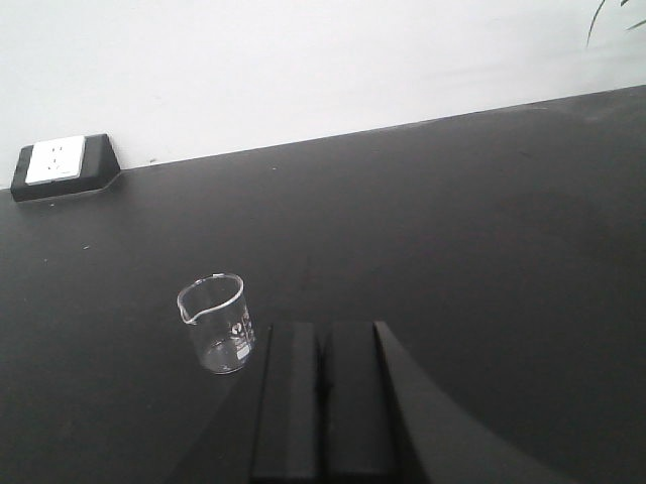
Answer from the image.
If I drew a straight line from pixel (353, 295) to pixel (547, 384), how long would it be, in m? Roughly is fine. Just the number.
0.16

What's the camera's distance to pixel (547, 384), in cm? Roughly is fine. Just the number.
31

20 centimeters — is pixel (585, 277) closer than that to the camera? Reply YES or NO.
NO

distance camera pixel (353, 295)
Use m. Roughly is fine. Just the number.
0.42

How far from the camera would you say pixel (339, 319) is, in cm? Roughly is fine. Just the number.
40

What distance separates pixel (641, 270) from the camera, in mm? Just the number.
392

